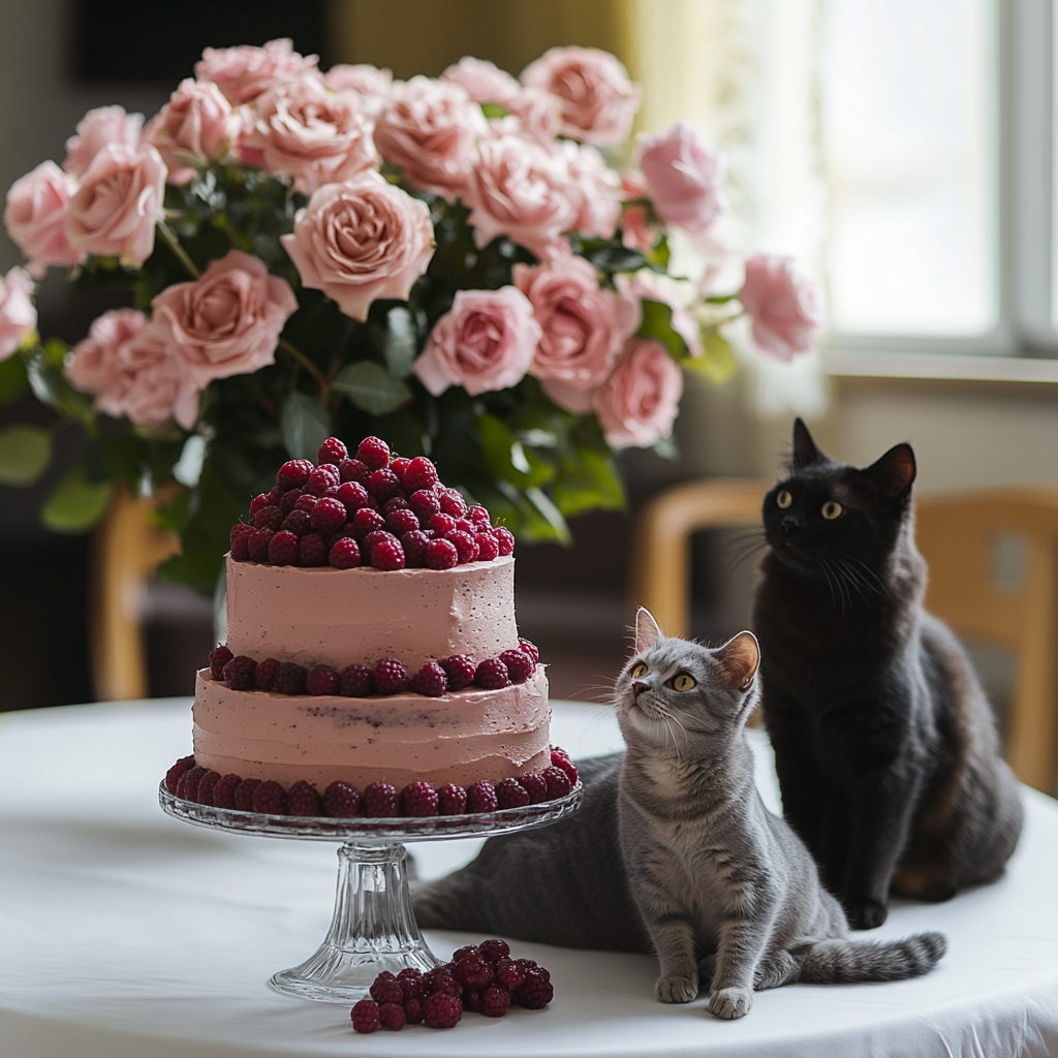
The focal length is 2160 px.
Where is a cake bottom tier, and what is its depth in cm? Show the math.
Location: (375, 736)
Edge pixels: (193, 733), (549, 736)
Apparent size = √((549 - 193)² + (736 - 733)²) = 356 px
True size ≈ 23.3 cm
Depth = focal length × true size / apparent size = 2160 × 23.3 / 356 = 141.4 cm
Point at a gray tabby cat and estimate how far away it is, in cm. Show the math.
Location: (675, 850)
Edge pixels: (493, 838), (933, 965)
Apparent size = √((933 - 493)² + (965 - 838)²) = 458 px
True size ≈ 30.2 cm
Depth = focal length × true size / apparent size = 2160 × 30.2 / 458 = 142.4 cm
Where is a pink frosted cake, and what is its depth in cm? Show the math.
Location: (370, 654)
Edge pixels: (329, 441), (402, 812)
Apparent size = √((402 - 329)² + (812 - 441)²) = 378 px
True size ≈ 25.0 cm
Depth = focal length × true size / apparent size = 2160 × 25.0 / 378 = 142.9 cm
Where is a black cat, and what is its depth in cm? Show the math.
Location: (873, 694)
Edge pixels: (801, 424), (924, 897)
Apparent size = √((924 - 801)² + (897 - 424)²) = 489 px
True size ≈ 35.0 cm
Depth = focal length × true size / apparent size = 2160 × 35.0 / 489 = 154.6 cm
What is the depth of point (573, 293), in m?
1.78
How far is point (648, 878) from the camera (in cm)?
142.7
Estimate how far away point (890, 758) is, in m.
1.53
